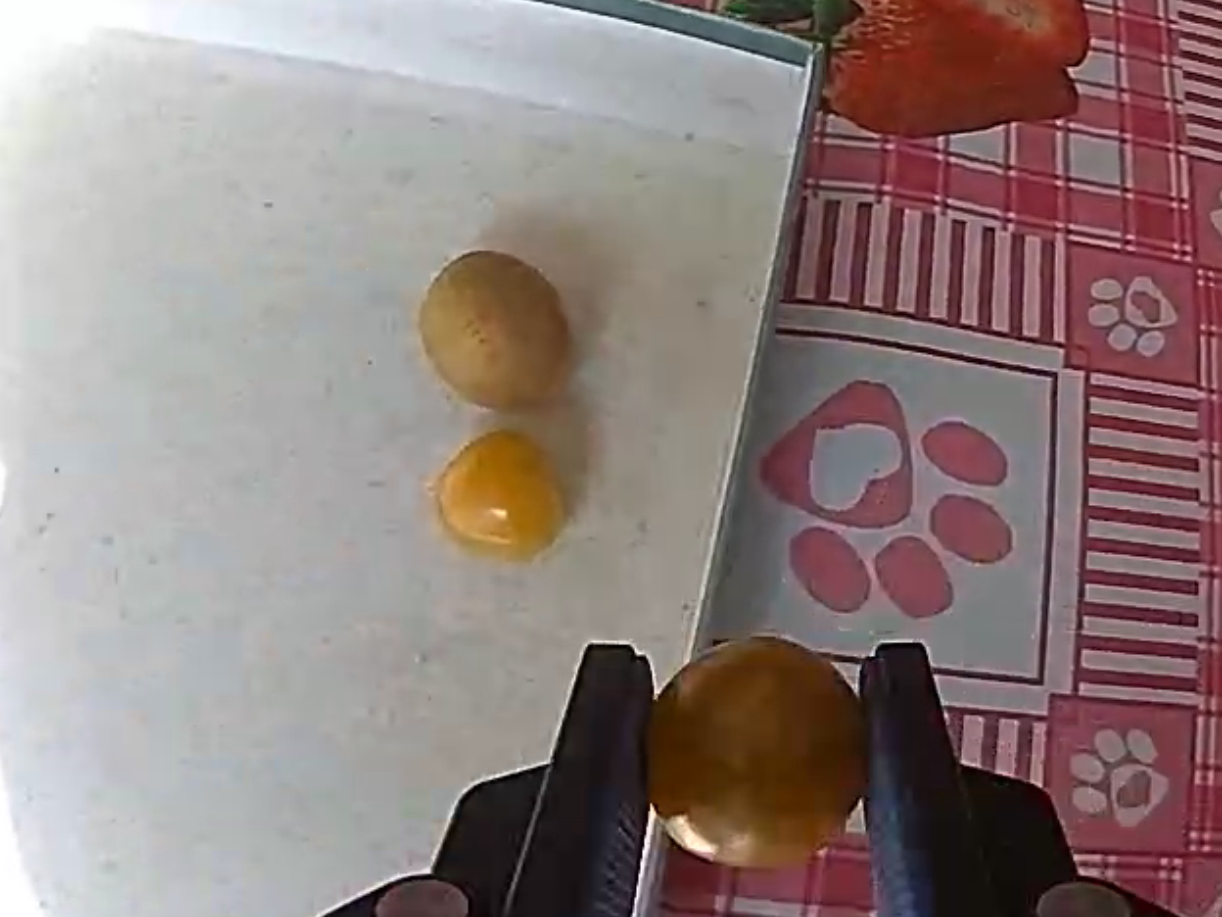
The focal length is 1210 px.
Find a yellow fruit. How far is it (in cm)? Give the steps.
Location: (760, 725)
Opposite edges: (756, 637), (756, 867)
Apparent size = 867 − 637 = 230 px
Actual size ≈ 2.3 cm
Distance from the camera = focal length × actual size / apparent size = 1210 × 2.3 / 230 = 12.1 cm
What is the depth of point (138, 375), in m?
0.214
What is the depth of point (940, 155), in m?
0.252
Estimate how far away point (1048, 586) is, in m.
0.220
